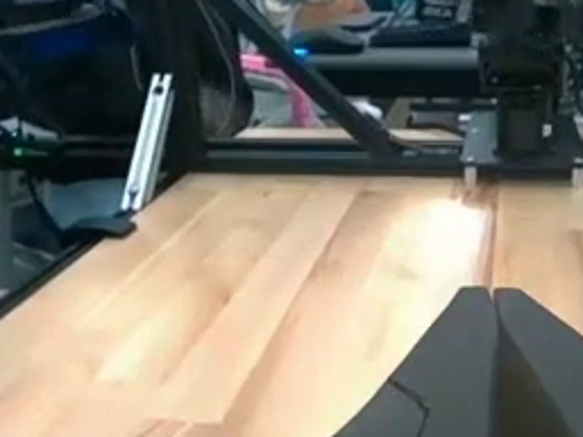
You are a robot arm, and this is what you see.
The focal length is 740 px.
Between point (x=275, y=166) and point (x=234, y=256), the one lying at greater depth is point (x=275, y=166).
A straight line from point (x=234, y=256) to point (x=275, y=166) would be 9 inches long.
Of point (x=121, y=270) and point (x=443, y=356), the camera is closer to point (x=443, y=356).
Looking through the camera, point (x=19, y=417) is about 17 inches away.
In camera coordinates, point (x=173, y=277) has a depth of 23 inches.
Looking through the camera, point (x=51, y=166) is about 34 inches away.
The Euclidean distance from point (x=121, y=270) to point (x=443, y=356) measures 21 inches.
